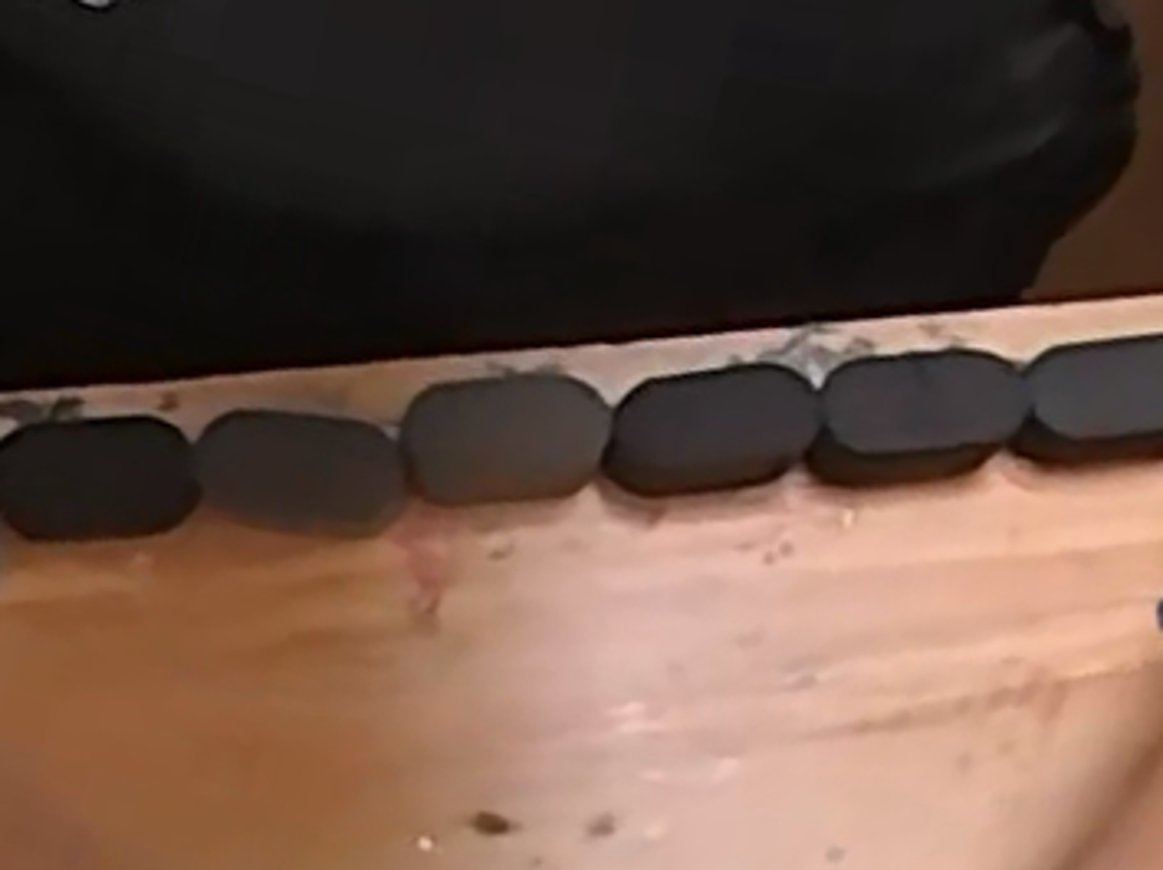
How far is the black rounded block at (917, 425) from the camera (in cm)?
35.4
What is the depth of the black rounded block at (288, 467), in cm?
35.3
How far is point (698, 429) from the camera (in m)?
0.346
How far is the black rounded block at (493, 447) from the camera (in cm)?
35.5
